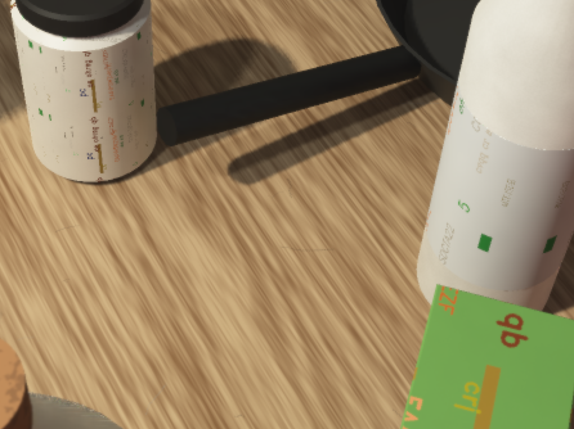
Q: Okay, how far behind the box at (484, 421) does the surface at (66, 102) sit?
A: by 20.1 centimetres
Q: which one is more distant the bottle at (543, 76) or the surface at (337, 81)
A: the surface at (337, 81)
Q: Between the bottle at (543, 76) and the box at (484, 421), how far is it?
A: Roughly 15.2 centimetres.
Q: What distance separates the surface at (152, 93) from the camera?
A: It's about 67.4 centimetres away.
